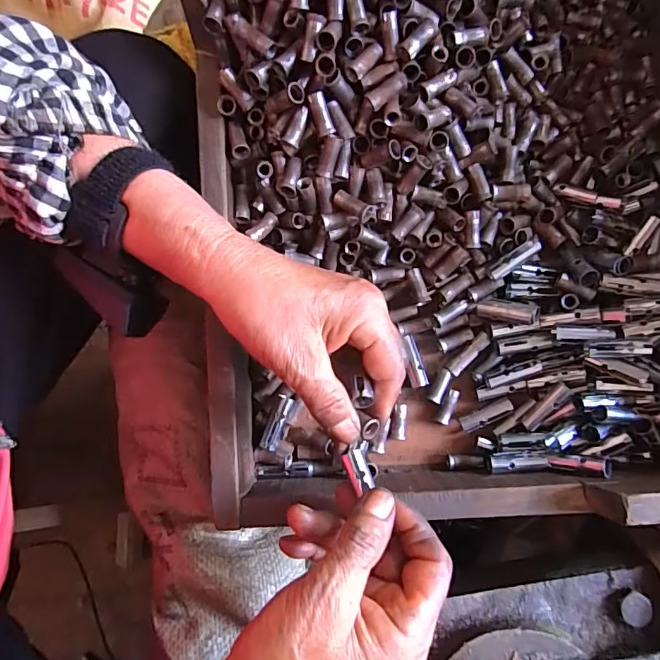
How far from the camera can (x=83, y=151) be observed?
0.835 ft

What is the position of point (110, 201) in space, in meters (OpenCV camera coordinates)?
(-0.112, -0.066, 0.253)

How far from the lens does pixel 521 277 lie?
32.3 centimetres

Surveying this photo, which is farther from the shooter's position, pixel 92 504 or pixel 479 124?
pixel 92 504

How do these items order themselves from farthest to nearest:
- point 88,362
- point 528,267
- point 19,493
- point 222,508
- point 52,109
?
point 88,362 → point 19,493 → point 528,267 → point 222,508 → point 52,109

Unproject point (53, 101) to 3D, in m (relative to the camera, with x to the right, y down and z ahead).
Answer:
(-0.139, -0.115, 0.249)

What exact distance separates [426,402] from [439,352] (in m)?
0.037

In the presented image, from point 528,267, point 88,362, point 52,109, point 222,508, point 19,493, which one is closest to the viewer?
point 52,109

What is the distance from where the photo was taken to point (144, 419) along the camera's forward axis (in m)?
0.349

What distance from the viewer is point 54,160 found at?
0.248 metres

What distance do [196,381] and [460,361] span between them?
18.8 cm

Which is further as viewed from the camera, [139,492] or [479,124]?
[139,492]

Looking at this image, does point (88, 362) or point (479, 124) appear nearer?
point (479, 124)

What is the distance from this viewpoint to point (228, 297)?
235mm

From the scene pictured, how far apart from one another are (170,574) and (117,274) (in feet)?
0.636

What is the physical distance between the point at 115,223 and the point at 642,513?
32.0 centimetres

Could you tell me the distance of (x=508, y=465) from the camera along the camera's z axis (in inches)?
12.10

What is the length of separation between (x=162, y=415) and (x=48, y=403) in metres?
0.510

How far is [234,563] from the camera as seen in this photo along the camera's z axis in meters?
0.320

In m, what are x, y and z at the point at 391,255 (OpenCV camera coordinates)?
(0.043, -0.053, 0.338)

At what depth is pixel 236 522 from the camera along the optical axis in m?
0.288

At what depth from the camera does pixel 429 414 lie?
339mm

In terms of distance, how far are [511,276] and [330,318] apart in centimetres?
15.2
